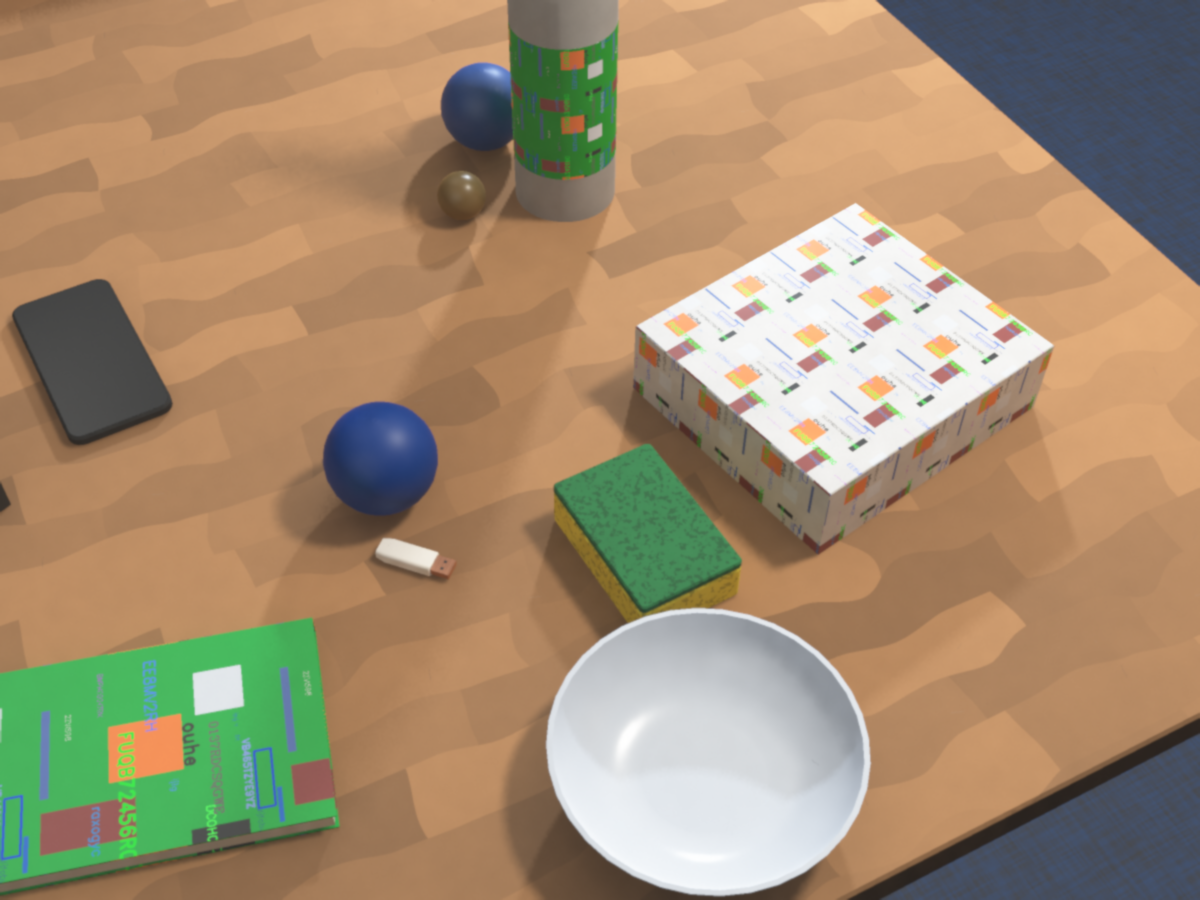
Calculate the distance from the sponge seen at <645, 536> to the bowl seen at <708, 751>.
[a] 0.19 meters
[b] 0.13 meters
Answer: [b] 0.13 meters
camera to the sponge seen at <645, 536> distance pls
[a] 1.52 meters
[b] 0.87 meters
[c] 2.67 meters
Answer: [b] 0.87 meters
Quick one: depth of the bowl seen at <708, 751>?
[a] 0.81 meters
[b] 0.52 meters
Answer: [a] 0.81 meters
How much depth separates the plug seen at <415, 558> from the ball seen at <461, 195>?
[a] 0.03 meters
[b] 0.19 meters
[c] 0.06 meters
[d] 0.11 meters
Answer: [b] 0.19 meters
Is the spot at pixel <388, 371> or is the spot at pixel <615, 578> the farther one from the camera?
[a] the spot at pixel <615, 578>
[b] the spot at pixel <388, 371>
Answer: [b] the spot at pixel <388, 371>
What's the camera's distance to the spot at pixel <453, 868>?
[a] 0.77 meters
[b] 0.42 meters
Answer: [a] 0.77 meters
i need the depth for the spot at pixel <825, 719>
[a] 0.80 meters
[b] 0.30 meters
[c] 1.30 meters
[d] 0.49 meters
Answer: [a] 0.80 meters
